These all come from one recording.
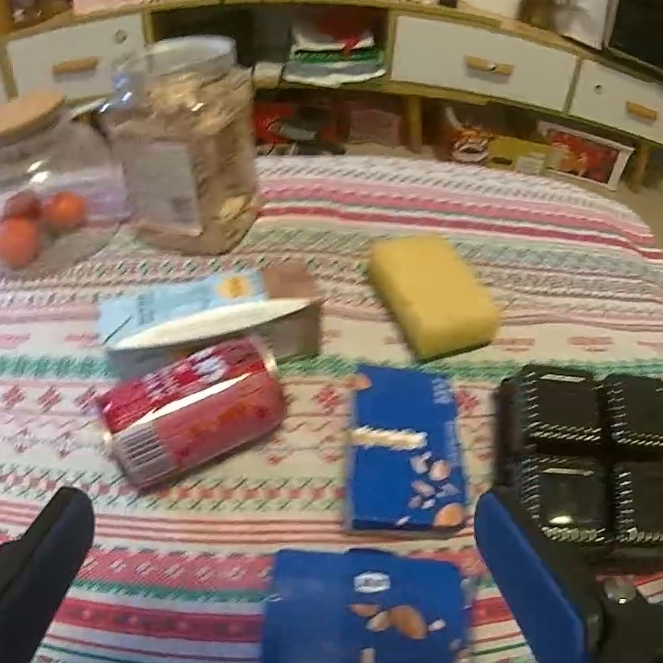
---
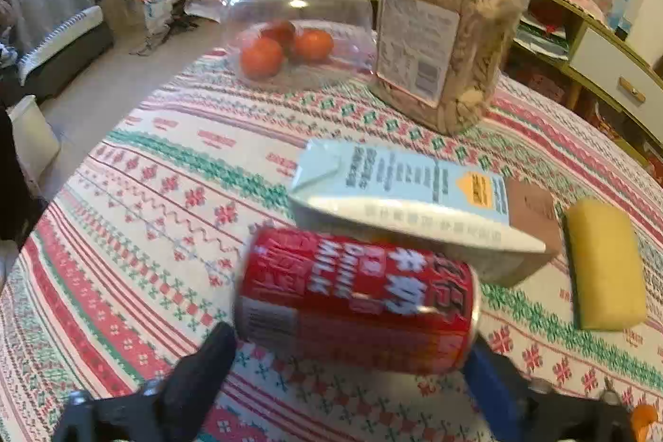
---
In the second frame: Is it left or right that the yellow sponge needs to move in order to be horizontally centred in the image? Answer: left
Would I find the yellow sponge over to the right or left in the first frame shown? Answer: right
